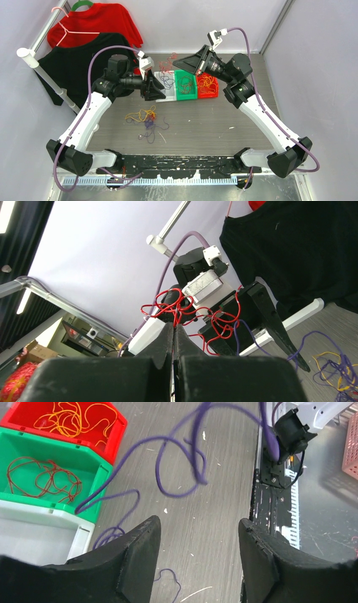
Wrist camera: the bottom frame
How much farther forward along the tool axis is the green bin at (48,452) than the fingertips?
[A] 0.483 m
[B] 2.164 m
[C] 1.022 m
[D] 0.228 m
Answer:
[D]
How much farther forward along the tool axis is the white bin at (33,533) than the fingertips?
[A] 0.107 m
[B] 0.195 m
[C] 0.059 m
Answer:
[A]
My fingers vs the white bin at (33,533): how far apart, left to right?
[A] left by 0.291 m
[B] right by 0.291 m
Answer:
[A]
